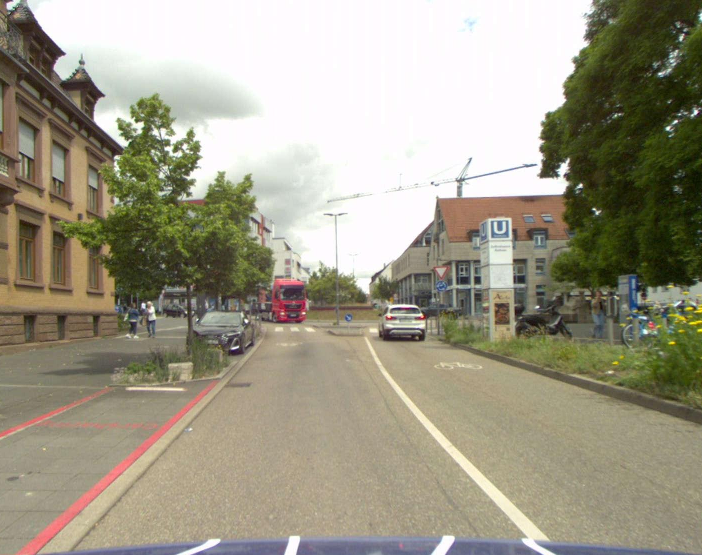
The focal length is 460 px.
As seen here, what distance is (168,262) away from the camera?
10.3m

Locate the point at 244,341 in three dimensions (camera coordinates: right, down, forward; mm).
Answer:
(-3639, 2140, 14859)

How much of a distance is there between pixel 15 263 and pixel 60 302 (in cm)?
292

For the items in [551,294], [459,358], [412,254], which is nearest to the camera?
[459,358]

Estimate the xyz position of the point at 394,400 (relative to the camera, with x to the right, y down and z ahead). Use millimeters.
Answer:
(700, 2132, 7857)

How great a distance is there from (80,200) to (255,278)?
8.25 metres

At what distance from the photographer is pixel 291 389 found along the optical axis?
9.10 m

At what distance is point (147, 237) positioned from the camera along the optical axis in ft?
34.3

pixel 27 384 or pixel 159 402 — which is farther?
pixel 27 384

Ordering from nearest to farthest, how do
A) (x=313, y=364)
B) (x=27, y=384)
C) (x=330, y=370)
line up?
(x=27, y=384), (x=330, y=370), (x=313, y=364)

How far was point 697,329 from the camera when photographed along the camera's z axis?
655 centimetres

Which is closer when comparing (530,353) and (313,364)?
(530,353)

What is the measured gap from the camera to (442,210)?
65528mm

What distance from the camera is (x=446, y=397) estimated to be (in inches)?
319

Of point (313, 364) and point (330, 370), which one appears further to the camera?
point (313, 364)

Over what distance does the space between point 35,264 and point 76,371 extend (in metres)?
6.18

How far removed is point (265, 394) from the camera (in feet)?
28.7

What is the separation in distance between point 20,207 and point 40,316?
3638 millimetres

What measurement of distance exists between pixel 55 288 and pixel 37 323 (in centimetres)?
175

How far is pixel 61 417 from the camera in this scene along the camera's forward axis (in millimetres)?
6392

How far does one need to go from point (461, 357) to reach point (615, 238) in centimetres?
802

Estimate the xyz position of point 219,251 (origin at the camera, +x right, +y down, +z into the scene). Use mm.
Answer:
(-3036, -564, 10137)

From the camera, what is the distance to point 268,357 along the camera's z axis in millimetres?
14981
